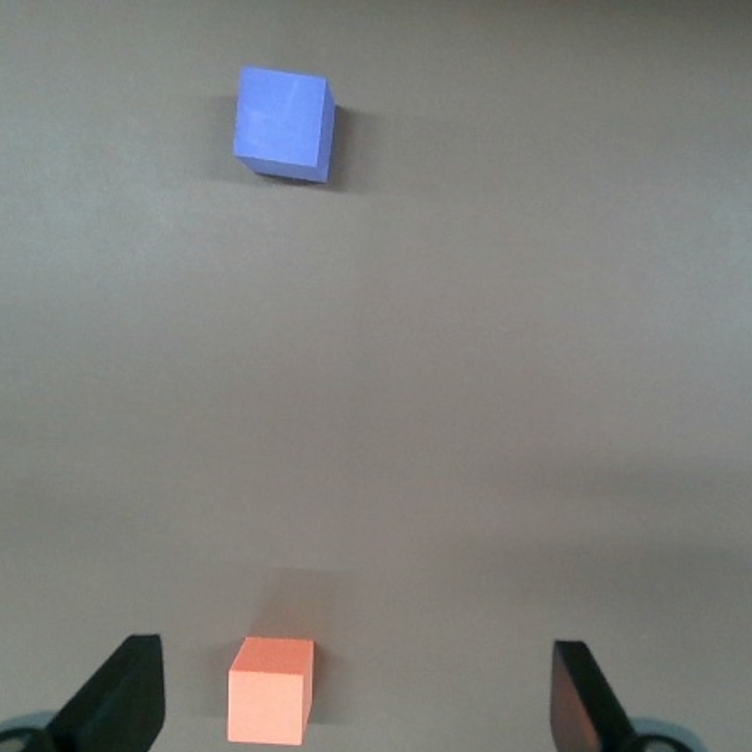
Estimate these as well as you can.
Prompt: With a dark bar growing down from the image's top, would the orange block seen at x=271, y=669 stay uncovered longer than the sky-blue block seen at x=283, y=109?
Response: Yes

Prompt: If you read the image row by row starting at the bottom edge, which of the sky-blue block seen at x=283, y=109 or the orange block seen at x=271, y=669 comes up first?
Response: The orange block

